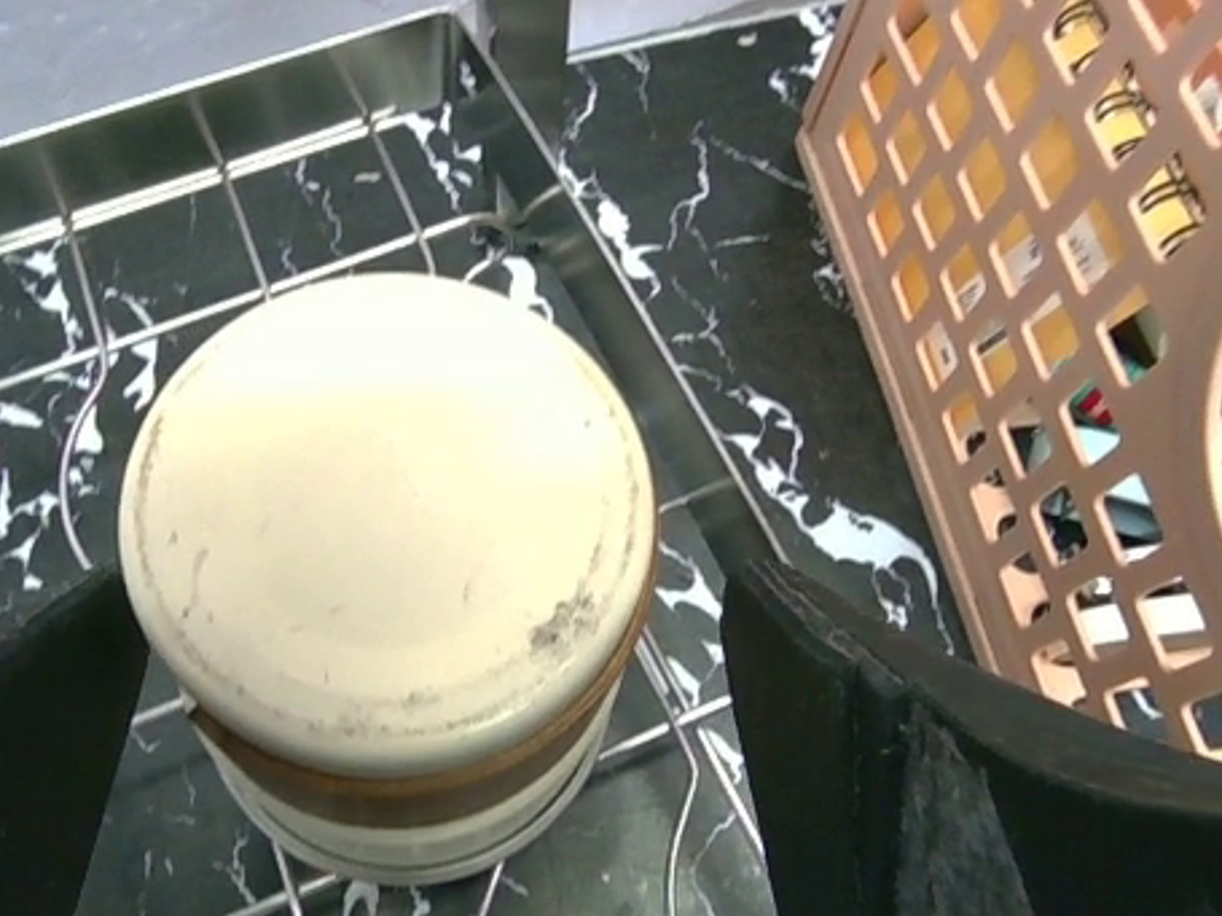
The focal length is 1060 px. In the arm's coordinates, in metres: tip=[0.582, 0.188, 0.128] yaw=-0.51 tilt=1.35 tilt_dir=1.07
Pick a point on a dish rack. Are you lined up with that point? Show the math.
Dish rack: pixel (36, 197)
Spot straight below the gripper: (436, 580)
Offset right in the image ≈ -0.096 m
Offset up in the image ≈ 0.111 m
Image right, in the arm's axes = (cos(yaw), sin(yaw)) = (cos(-0.51), sin(-0.51)) = (0.873, -0.488)
Image up, in the arm's axes = (-sin(yaw), cos(yaw)) = (0.488, 0.873)
Move = offset right × image right + offset up × image up = -0.096 × (0.873, -0.488) + 0.111 × (0.488, 0.873) = (-0.030, 0.144) m
Goal = tip + move = (0.582, 0.188) + (-0.030, 0.144) = (0.552, 0.332) m
Distance to move = √((-0.030)² + 0.144²) = 0.147 m
Lined up (within 0.02 m)? 0.147 ≥ 0.02, so no
